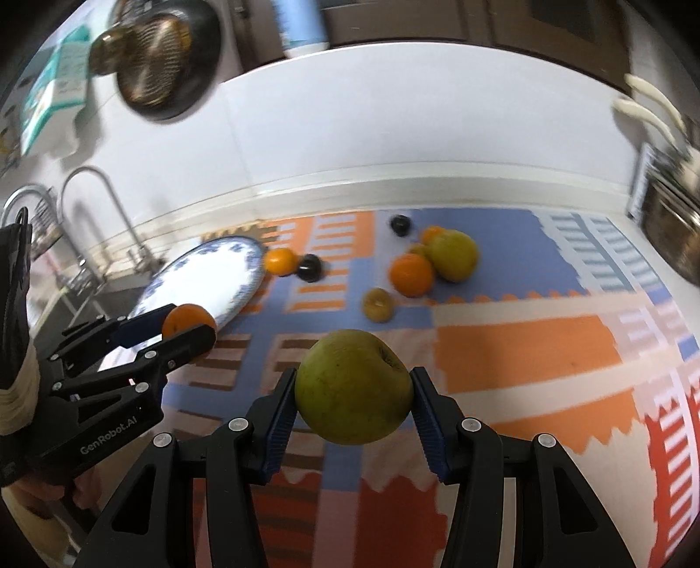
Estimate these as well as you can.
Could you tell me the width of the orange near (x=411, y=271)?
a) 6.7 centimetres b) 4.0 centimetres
b
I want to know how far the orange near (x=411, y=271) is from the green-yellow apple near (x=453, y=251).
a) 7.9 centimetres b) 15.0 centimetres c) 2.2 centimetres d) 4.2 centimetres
d
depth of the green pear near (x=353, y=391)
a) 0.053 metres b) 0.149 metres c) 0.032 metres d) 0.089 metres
d
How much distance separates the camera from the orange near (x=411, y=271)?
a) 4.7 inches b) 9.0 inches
b
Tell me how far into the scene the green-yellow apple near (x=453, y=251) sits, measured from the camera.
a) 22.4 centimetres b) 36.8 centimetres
a
